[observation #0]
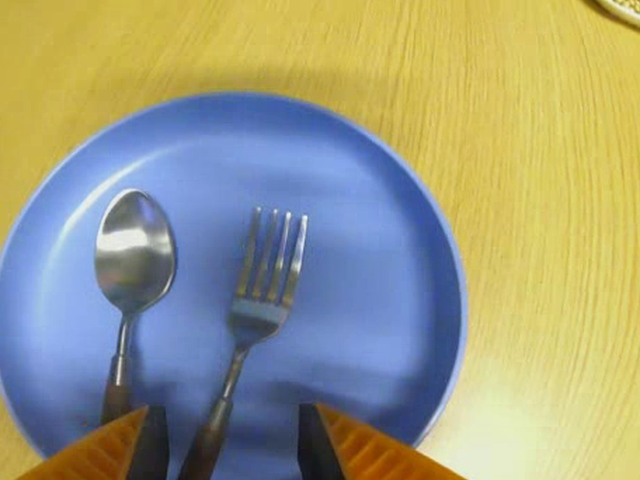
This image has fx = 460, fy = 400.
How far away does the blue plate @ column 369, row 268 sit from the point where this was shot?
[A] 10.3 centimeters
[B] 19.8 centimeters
B
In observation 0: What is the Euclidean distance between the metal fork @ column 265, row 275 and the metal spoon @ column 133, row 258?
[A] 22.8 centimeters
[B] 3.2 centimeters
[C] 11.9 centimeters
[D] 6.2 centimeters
D
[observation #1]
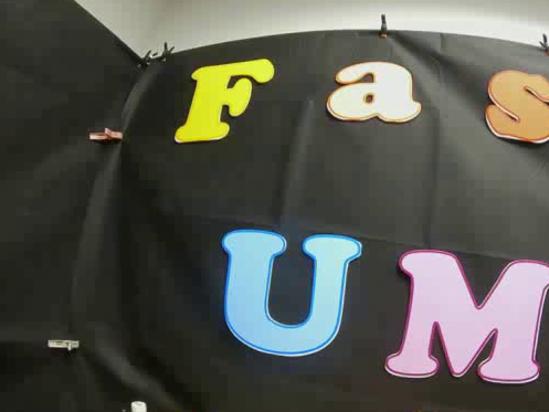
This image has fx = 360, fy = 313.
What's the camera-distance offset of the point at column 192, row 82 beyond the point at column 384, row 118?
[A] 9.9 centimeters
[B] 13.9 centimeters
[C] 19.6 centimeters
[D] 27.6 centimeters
D
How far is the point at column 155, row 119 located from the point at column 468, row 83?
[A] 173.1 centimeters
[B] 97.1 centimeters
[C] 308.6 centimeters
B
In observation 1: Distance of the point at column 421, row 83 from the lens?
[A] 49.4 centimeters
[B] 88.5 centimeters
B
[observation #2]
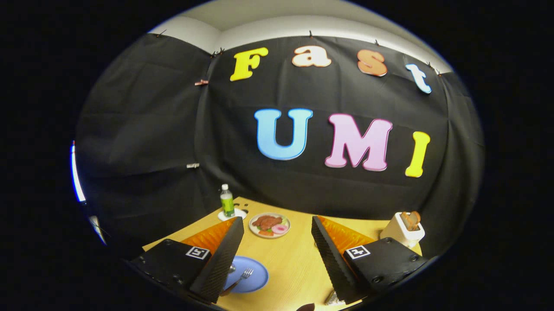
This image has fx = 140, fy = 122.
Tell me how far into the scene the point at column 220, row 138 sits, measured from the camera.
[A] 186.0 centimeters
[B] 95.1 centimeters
B
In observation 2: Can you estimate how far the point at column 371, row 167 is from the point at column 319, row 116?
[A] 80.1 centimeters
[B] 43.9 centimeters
B
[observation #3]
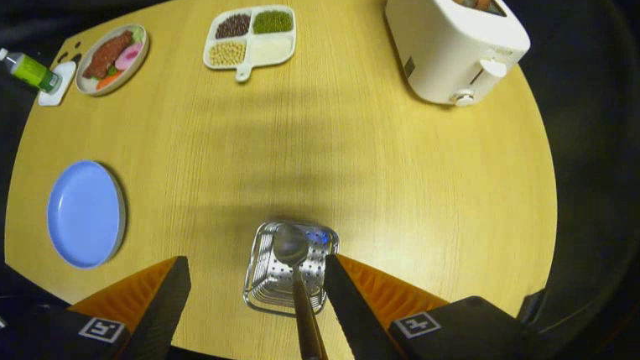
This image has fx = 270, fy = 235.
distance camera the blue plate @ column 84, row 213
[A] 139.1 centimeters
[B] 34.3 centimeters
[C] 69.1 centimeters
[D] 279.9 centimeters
B
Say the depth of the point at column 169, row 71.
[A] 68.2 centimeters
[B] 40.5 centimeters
B
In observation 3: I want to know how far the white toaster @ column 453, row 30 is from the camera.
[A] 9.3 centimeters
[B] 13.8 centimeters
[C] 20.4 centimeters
C
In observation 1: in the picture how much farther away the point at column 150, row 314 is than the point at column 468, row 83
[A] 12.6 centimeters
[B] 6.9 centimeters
A
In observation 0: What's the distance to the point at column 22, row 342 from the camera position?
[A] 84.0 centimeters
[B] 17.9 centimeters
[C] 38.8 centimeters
B
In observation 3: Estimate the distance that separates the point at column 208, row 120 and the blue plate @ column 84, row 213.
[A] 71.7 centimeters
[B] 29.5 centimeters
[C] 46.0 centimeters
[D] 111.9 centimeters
B
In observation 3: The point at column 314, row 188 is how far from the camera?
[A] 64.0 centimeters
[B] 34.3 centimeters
B
